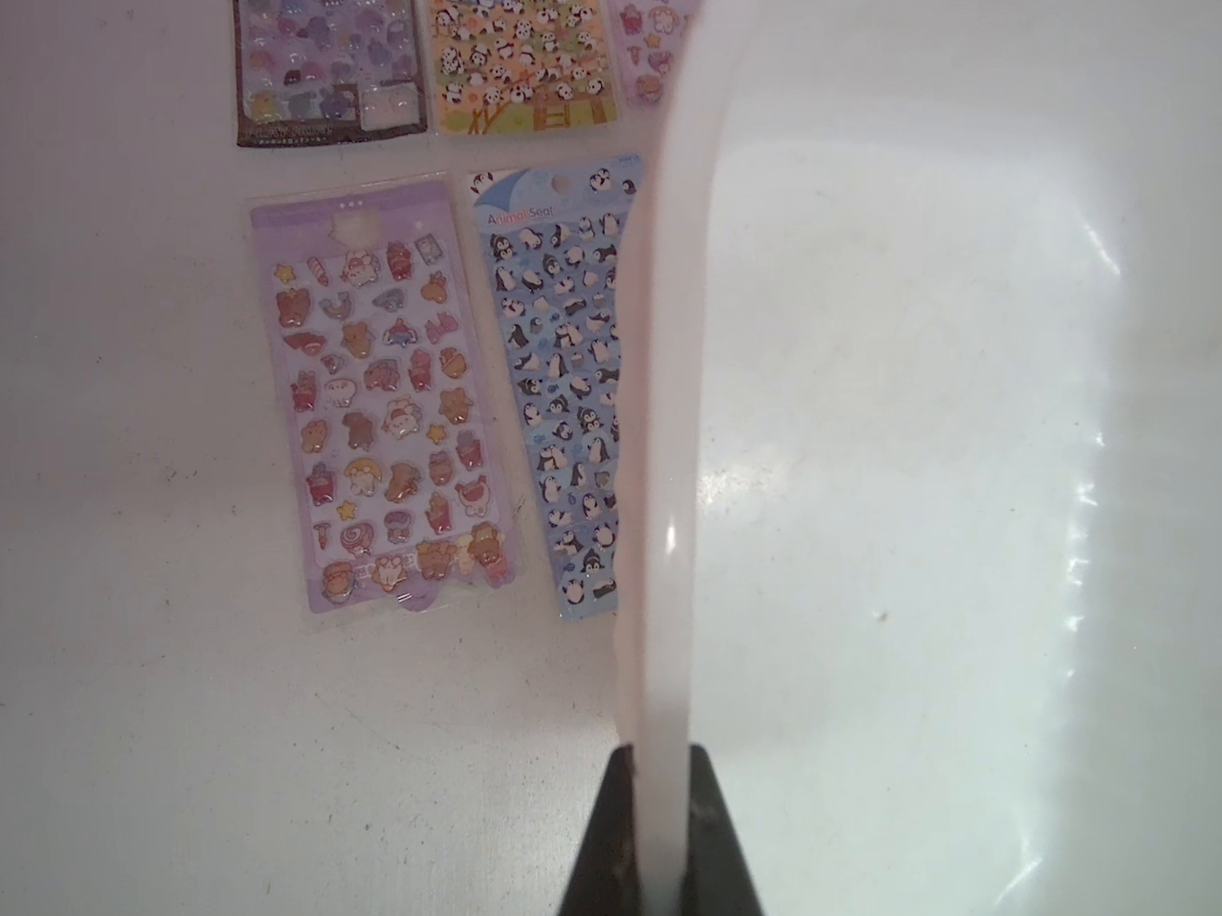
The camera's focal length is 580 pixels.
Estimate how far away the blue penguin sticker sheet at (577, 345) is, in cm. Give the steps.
Actual span ≈ 22.3 cm
Edge pixels: (555, 166), (610, 609)
Span in pixels = √((610 − 555)² + (609 − 166)²) = 446 px
Depth = focal length × actual span ÷ span in pixels = 580 × 22.3 ÷ 446 = 29.0 cm
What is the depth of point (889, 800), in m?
0.160
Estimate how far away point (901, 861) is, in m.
0.164
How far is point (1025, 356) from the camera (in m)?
0.152
